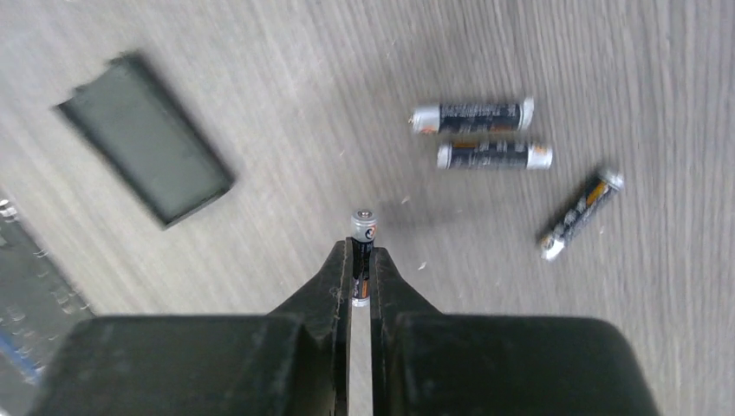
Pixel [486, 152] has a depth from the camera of 140 mm.
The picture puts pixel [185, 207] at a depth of 162 mm.
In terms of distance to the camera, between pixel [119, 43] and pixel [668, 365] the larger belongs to pixel [668, 365].
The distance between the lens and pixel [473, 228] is 162 mm.
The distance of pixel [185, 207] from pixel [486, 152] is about 127 mm.
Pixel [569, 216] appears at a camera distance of 150 mm.
